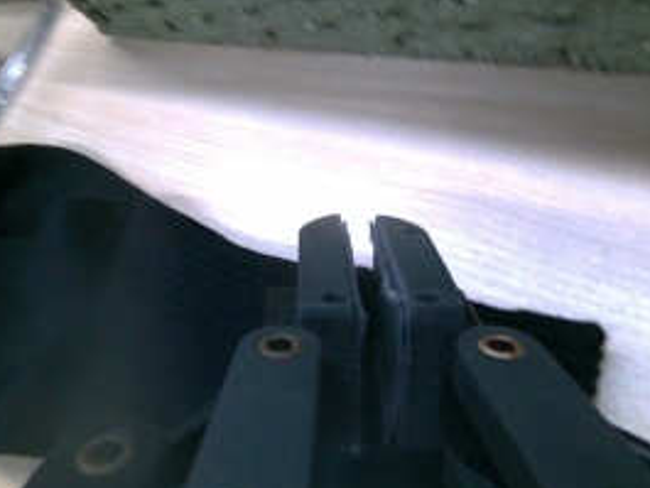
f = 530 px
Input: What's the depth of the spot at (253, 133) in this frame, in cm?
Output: I'd say 19 centimeters.
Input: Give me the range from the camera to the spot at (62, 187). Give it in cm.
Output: That's 21 centimeters.
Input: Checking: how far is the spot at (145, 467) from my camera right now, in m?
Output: Its depth is about 0.05 meters.
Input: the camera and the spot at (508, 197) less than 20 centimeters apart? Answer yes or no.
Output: Yes.
